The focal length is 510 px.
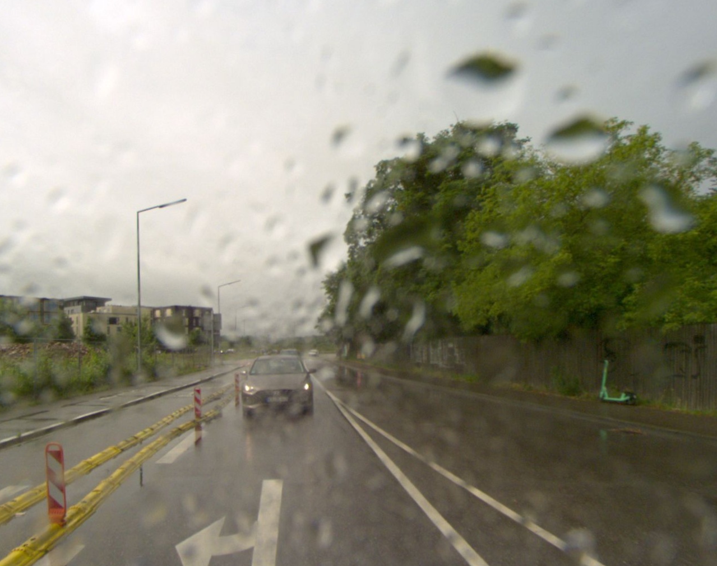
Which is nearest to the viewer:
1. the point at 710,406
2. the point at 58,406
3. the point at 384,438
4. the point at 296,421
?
the point at 384,438

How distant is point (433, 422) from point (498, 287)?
7359 mm

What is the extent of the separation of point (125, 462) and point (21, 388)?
28.7ft

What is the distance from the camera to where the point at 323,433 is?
9768 millimetres

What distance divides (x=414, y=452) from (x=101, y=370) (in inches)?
639

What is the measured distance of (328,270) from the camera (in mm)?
65887

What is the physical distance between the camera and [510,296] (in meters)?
14.7

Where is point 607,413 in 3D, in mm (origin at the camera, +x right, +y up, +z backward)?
(6167, -3389, -13670)

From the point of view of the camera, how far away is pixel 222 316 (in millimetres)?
45285

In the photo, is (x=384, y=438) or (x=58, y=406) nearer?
(x=384, y=438)

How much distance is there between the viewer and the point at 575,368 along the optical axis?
55.7ft

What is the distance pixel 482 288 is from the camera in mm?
18472

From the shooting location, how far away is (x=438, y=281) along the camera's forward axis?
2360cm

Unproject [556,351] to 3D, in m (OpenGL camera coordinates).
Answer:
(6.44, -2.40, -18.04)

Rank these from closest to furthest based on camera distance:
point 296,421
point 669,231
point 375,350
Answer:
point 296,421
point 669,231
point 375,350

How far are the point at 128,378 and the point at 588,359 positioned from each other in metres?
18.6

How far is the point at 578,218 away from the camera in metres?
16.1

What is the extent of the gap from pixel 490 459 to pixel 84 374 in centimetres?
1586

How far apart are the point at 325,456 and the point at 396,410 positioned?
6548mm

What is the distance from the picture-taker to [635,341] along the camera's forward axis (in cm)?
1467

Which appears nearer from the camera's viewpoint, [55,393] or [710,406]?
[710,406]

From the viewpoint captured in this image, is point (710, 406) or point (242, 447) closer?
point (242, 447)

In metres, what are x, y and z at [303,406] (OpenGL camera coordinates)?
(-1.43, -3.05, -12.28)
